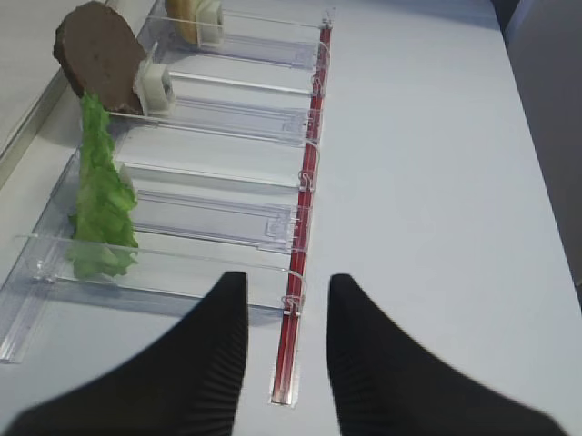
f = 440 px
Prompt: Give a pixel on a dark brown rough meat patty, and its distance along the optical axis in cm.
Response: (101, 57), 34.4 centimetres

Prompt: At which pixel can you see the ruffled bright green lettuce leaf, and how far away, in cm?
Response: (103, 195), 25.3 centimetres

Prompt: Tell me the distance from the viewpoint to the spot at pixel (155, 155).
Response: 36.7 centimetres

